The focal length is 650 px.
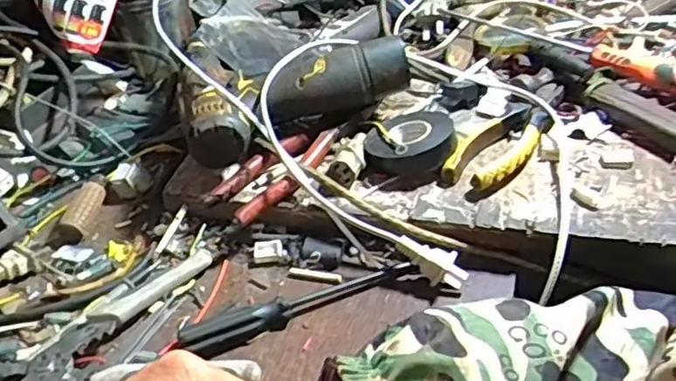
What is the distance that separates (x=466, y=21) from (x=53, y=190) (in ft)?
1.431

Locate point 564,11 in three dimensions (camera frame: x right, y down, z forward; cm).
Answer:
(24.7, -19.5, 71.0)

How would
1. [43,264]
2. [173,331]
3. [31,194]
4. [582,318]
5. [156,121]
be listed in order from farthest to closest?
[156,121] > [31,194] > [43,264] > [173,331] > [582,318]

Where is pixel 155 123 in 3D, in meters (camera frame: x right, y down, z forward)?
(-0.185, -0.067, 0.657)

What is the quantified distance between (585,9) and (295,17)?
0.324 meters

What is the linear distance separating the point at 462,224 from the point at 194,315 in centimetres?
20.7

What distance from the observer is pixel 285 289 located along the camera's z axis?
483 millimetres

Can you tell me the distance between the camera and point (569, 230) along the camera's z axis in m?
0.464

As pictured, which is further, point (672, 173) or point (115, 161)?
point (115, 161)

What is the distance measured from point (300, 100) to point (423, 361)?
291 mm

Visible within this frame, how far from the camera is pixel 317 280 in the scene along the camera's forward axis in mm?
486

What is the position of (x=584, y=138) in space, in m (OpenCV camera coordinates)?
(0.210, -0.044, 0.552)

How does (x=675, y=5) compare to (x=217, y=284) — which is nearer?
(x=217, y=284)

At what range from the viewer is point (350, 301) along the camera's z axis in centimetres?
46.9

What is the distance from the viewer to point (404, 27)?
2.464 feet

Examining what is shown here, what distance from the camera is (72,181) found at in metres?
0.605

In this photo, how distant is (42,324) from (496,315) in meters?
0.322

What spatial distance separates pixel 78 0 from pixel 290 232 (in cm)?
33.4

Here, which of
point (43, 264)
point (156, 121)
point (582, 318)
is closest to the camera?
point (582, 318)

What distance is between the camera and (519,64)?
0.642 meters

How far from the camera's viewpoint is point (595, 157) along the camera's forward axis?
532mm

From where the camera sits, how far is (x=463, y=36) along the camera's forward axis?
0.678 metres

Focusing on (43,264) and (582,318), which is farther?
(43,264)
